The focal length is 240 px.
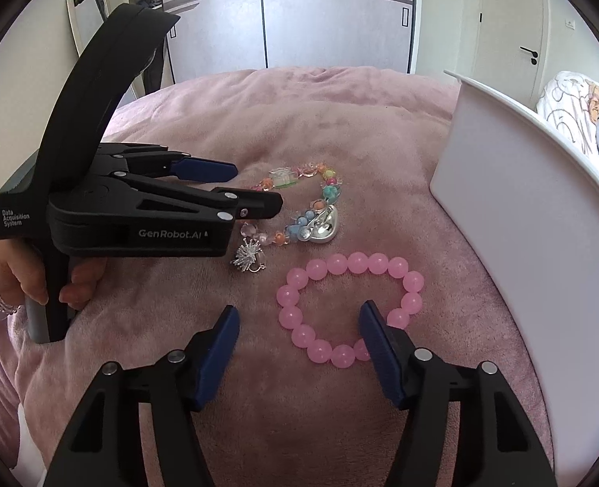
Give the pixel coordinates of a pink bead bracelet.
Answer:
[348, 303]

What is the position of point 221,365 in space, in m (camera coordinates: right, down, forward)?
(-0.029, 0.045, 0.078)

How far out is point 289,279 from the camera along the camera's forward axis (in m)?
0.132

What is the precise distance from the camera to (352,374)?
0.319 feet

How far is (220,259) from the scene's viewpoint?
0.457 ft

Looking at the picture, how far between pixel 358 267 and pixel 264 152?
0.135m

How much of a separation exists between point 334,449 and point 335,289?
8.2cm

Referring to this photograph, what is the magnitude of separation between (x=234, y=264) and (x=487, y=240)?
0.524 ft

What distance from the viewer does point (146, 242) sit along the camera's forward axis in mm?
80

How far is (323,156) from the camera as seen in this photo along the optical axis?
0.639ft

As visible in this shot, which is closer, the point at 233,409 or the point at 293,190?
the point at 233,409

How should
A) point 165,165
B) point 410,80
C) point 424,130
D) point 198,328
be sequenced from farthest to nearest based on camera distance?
point 410,80
point 424,130
point 165,165
point 198,328

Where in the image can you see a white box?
(517, 240)

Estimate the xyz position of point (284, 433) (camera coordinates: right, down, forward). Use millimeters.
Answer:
(-6, 82, 81)

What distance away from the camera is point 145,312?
0.116 metres

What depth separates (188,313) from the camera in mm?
117

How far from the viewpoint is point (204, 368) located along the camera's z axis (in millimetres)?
67

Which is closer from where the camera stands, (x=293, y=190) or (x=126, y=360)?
(x=126, y=360)

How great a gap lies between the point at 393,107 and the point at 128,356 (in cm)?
37.3
